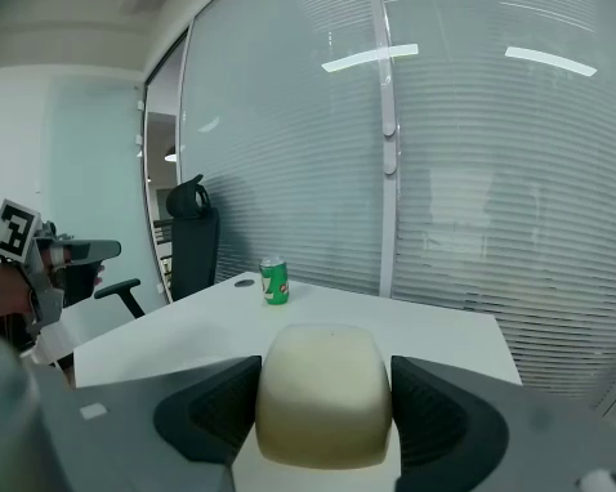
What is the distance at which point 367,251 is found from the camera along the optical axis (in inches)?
21.10

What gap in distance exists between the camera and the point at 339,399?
2.30 inches

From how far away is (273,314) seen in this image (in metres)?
0.436

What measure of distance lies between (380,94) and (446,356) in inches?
24.22

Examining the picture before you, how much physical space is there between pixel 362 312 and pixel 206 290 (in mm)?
491

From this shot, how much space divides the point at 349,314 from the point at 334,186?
36.0 cm

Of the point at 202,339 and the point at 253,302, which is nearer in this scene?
the point at 202,339

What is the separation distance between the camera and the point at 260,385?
69 millimetres

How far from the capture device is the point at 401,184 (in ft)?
1.470

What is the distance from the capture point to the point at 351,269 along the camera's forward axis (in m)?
0.576

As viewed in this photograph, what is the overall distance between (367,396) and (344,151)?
0.565m

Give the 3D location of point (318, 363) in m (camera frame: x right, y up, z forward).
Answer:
(0.004, -0.047, 0.070)

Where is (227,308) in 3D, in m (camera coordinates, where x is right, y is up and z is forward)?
(-0.212, -0.159, 0.476)

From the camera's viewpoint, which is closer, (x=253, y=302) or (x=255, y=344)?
(x=255, y=344)

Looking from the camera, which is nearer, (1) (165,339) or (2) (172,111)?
(1) (165,339)

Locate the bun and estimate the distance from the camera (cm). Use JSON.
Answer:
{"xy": [321, 392], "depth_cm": 6.1}

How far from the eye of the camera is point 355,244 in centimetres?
55.4

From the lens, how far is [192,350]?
0.316m
